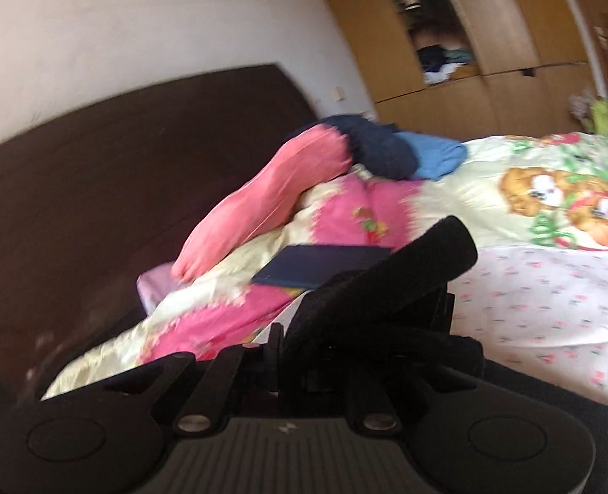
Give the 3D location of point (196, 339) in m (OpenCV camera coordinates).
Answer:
(-0.164, 0.141, 0.446)

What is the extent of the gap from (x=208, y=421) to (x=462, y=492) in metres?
0.05

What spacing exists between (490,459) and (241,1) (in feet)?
5.61

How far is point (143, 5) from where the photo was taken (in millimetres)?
793

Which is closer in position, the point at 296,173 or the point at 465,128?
the point at 296,173

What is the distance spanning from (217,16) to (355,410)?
4.885 feet

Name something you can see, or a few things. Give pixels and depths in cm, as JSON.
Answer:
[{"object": "dark brown headboard", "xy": [79, 192], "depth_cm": 58.6}, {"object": "pink pillow", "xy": [265, 200], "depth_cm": 63.1}]

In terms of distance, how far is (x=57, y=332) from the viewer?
497 millimetres

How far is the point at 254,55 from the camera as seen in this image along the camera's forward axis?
121.2cm

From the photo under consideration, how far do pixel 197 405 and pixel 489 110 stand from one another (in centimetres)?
218.9

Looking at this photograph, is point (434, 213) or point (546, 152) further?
point (546, 152)

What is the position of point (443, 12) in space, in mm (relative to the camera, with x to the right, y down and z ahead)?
(911, -1499, 1437)

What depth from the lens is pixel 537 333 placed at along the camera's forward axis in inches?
9.71

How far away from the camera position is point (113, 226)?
2.088ft

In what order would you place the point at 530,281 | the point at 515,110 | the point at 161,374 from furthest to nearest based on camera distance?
1. the point at 515,110
2. the point at 530,281
3. the point at 161,374

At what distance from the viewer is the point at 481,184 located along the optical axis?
0.60 metres

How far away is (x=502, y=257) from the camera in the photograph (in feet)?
1.21

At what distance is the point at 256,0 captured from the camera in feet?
4.10
